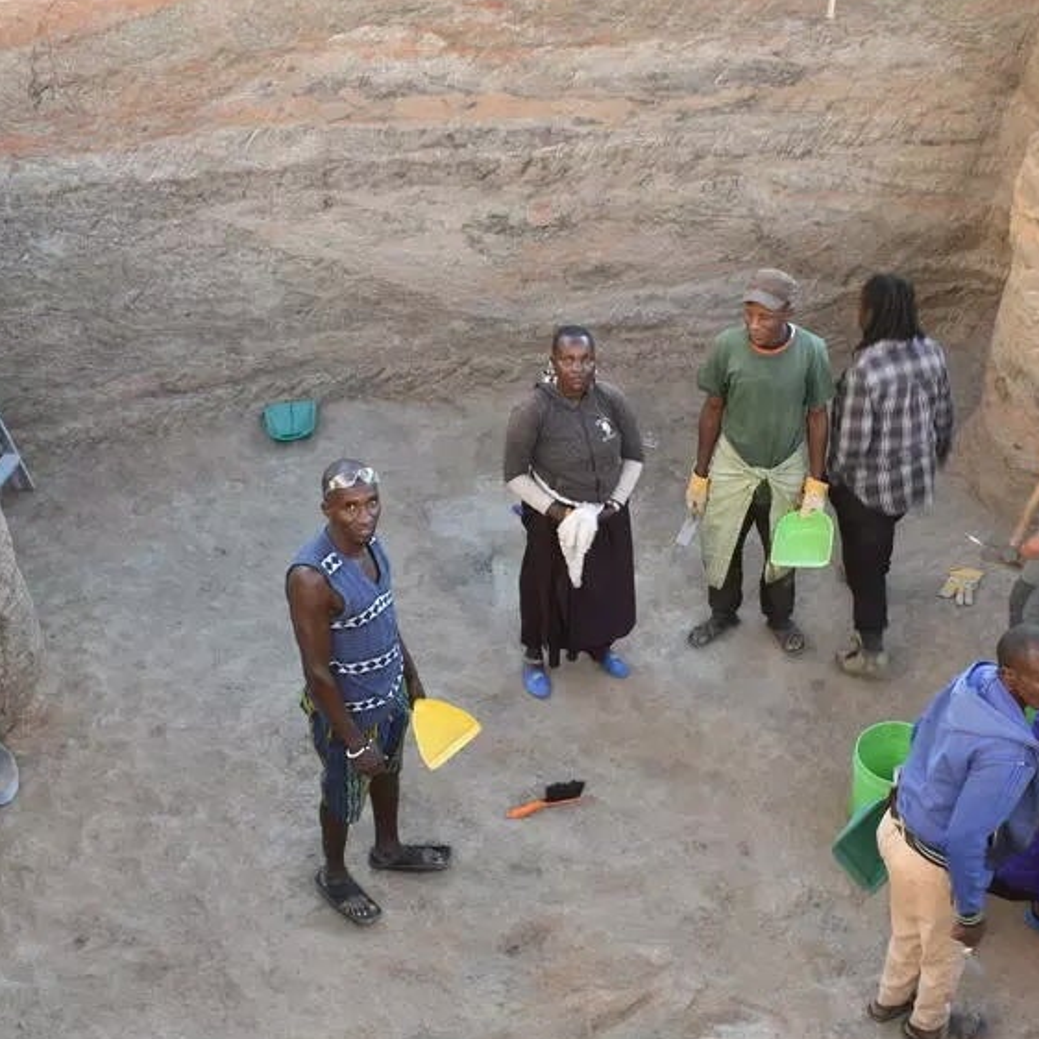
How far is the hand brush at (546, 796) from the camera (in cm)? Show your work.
Edges: (506, 812), (586, 784)
Physical span across the view ≈ 27.4 cm
Span in the image = √((586 − 506)² + (812 − 784)²) = 85 px
Focal length ≈ 1670 px
Distance = focal length × physical span ÷ span in the image = 1670 × 27.4 ÷ 85 = 538.3 cm
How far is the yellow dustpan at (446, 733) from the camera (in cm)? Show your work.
Edges: (432, 697), (432, 770)
Physical span across the view ≈ 21.0 cm
Span in the image = 770 − 697 = 73 px
Distance = focal length × physical span ÷ span in the image = 1670 × 21.0 ÷ 73 = 480.4 cm
